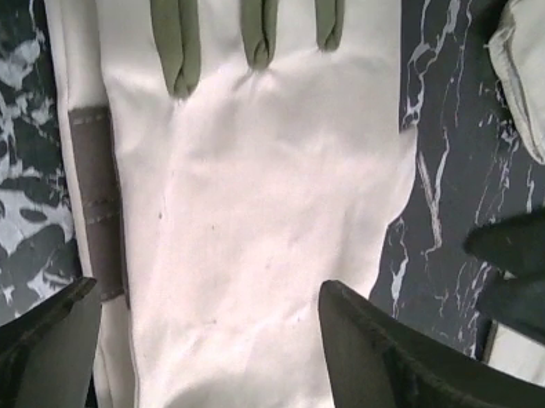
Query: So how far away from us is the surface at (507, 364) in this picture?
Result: 505 mm.
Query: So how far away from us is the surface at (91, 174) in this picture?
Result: 183 mm.
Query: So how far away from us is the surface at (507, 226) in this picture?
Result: 250 mm.
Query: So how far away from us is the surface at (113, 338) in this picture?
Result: 205 mm.
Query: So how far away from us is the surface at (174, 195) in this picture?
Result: 193 mm.
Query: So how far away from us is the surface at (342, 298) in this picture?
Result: 128 mm.
